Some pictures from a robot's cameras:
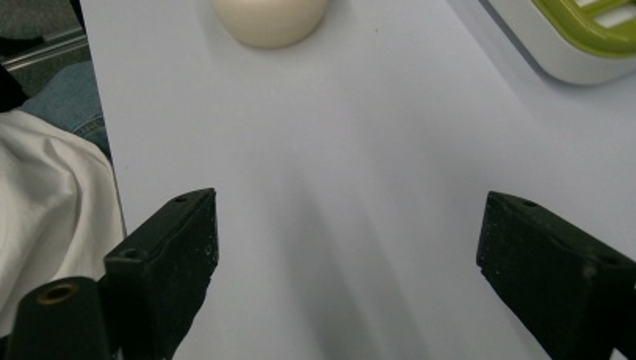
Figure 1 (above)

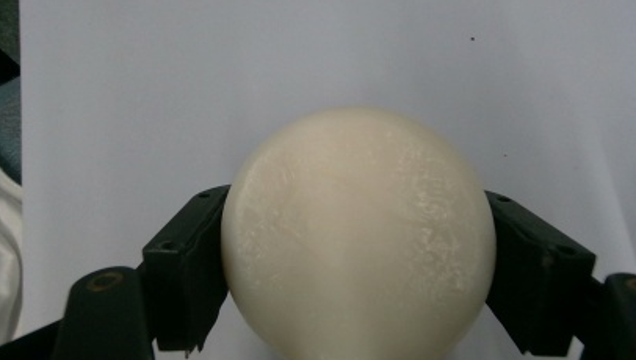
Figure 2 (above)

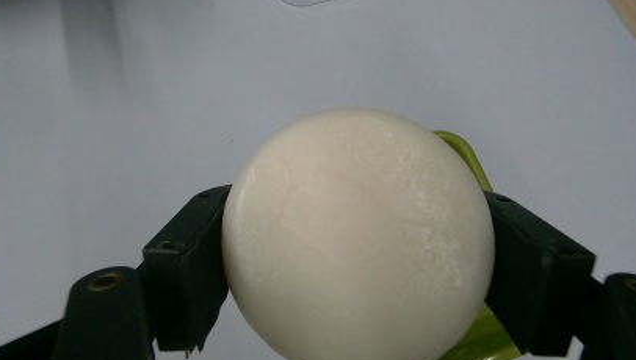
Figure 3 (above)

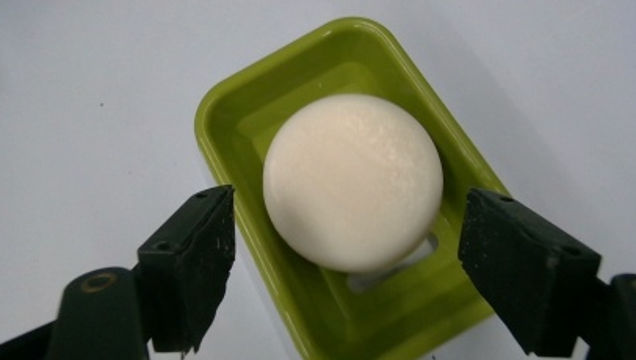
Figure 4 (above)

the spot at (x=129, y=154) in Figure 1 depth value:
0.177 m
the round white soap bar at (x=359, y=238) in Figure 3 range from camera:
0.070 m
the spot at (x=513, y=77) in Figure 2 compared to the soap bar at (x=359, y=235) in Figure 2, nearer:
the soap bar at (x=359, y=235) in Figure 2
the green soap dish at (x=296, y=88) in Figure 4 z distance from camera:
0.158 m
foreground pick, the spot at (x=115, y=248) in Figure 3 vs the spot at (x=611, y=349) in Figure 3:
the spot at (x=611, y=349) in Figure 3
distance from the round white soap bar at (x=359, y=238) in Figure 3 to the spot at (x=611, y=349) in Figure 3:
0.045 m
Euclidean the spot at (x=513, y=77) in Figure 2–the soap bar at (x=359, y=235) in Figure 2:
0.104 m
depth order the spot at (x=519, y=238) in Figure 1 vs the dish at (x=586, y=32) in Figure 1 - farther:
the dish at (x=586, y=32) in Figure 1
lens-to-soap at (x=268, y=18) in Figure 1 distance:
0.170 m
